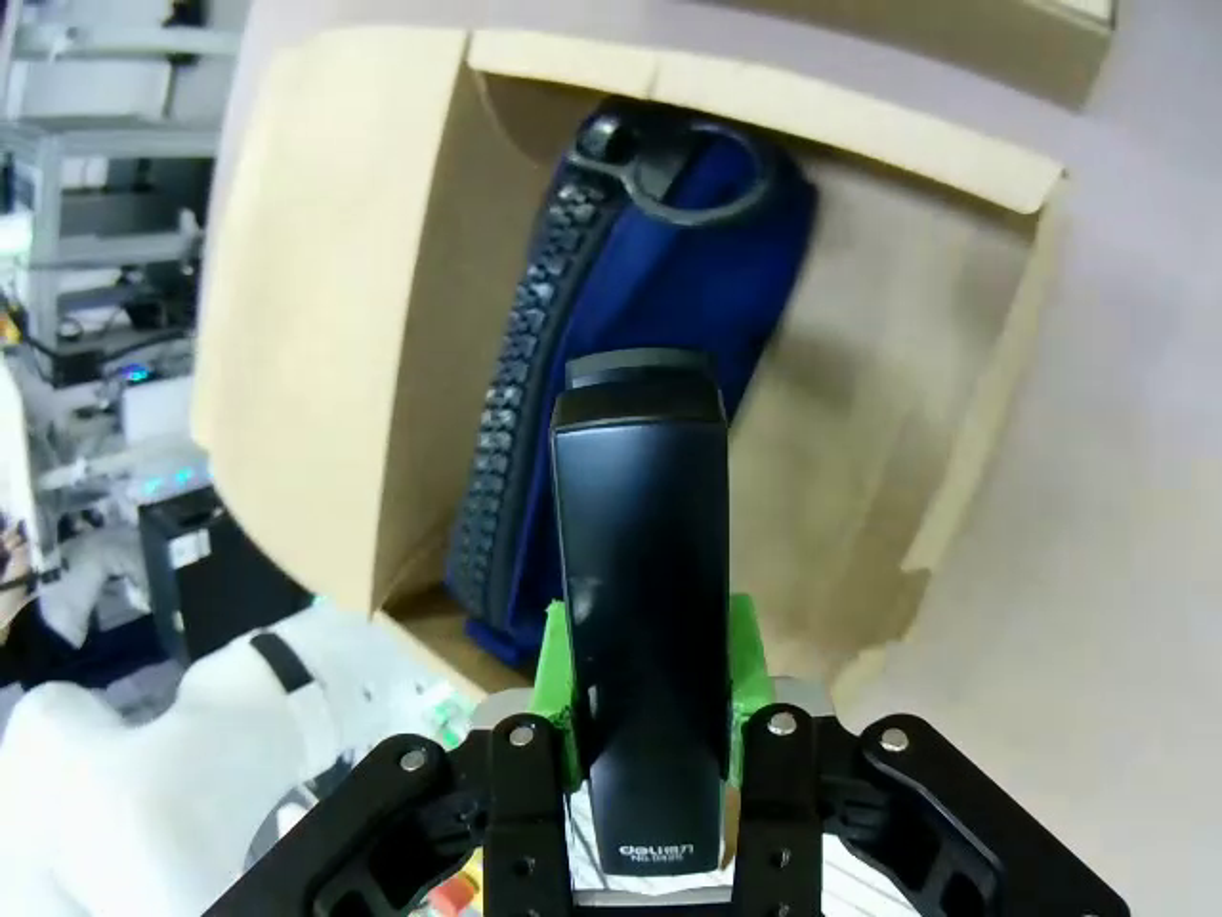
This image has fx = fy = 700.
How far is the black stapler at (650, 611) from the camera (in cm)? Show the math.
True size: about 2.6 cm
Edges: (568, 613), (728, 610)
Apparent size = sqrt((728 - 568)^2 + (613 - 610)^2) = 160 px
Distance from the camera = focal length * true size / apparent size = 700 * 2.6 / 160 = 11.4 cm
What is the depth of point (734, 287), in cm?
21.5
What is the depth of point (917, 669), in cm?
25.3
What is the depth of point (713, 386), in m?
0.116
